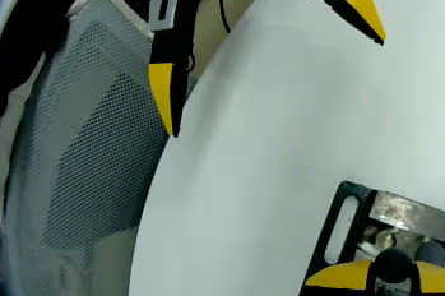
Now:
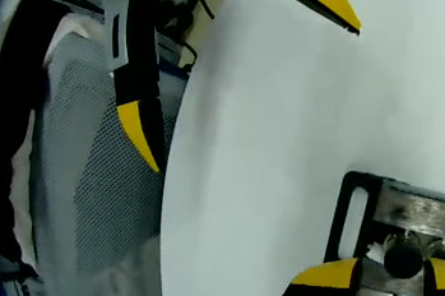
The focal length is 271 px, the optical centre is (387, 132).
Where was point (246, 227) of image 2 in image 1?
[233, 217]
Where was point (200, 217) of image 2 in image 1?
[186, 202]
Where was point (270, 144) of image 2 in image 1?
[271, 142]
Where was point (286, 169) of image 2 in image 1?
[283, 166]
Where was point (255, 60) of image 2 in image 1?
[267, 66]
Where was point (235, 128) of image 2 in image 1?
[238, 123]
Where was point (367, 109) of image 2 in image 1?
[364, 124]
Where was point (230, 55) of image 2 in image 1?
[243, 57]
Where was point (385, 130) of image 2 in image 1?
[378, 144]
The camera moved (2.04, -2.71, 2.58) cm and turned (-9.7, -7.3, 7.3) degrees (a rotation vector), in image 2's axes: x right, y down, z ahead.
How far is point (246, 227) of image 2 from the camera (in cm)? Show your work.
Match in image 1: (233, 217)
Lens distortion: too large to triangulate
Estimated depth ≈ 18.7 cm
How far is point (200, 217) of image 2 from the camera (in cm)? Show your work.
Match in image 1: (186, 202)
Lens distortion: too large to triangulate
Estimated depth ≈ 19.0 cm
